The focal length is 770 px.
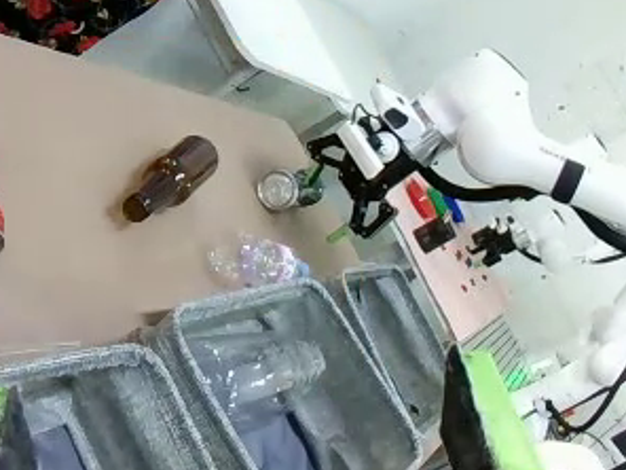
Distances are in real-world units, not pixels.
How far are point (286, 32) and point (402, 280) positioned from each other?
78.2 cm

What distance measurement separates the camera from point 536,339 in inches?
141.15

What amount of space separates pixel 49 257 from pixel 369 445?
39.2cm

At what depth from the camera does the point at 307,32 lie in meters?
1.841

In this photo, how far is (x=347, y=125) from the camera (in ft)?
3.211

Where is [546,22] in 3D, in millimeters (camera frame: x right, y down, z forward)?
(1165, -1014, 3558)

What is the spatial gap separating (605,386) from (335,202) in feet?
3.895

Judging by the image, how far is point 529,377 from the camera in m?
2.324

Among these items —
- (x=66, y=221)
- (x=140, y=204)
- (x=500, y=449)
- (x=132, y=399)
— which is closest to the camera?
(x=500, y=449)

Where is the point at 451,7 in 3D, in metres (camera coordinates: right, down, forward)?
(0.720, -1.132, 3.734)

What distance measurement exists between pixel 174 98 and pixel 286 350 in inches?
14.37

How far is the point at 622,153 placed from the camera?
3.456m

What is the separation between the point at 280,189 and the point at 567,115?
2.868 m

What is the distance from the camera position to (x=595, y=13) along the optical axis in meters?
3.458

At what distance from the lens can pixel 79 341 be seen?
0.579 metres

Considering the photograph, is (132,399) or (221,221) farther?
(221,221)

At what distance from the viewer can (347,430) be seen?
0.800 meters

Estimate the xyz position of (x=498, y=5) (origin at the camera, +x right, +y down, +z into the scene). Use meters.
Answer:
(0.942, -1.119, 3.642)

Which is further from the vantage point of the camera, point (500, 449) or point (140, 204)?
point (140, 204)

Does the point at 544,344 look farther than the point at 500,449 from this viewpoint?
Yes

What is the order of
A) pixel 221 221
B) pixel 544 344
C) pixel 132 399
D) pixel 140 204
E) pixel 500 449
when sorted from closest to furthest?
pixel 500 449 → pixel 132 399 → pixel 140 204 → pixel 221 221 → pixel 544 344

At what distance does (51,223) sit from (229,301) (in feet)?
0.538

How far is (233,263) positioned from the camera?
0.870 m
